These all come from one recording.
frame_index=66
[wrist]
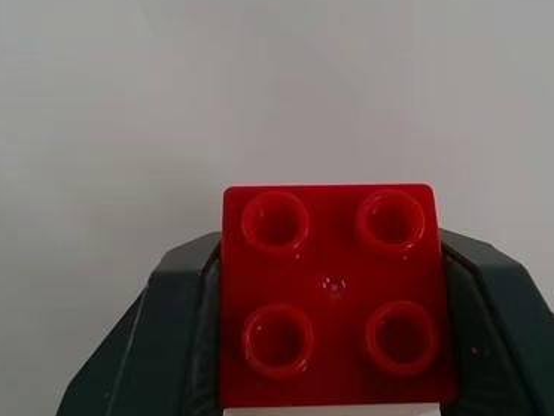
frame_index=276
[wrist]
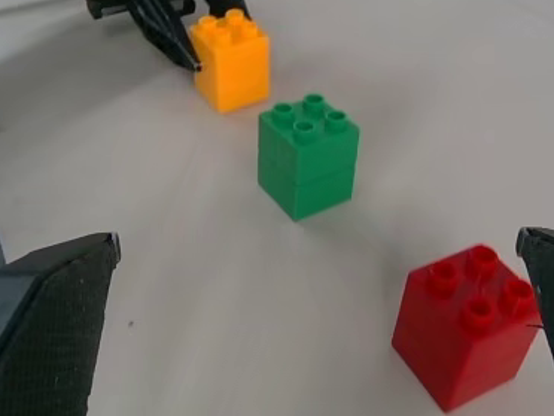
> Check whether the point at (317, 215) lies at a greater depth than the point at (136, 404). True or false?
True.
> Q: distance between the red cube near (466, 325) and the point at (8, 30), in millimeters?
354
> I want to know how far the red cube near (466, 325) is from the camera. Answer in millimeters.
166
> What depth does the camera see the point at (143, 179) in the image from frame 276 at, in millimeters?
275
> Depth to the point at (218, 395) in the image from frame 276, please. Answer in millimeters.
190
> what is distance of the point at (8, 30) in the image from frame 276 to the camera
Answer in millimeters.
388
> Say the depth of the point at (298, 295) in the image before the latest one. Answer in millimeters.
81
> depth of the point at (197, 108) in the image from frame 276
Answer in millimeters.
323
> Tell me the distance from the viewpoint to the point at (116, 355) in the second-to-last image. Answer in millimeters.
66
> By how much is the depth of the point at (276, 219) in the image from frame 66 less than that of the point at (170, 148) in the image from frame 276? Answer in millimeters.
209
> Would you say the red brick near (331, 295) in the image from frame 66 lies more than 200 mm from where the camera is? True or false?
False.
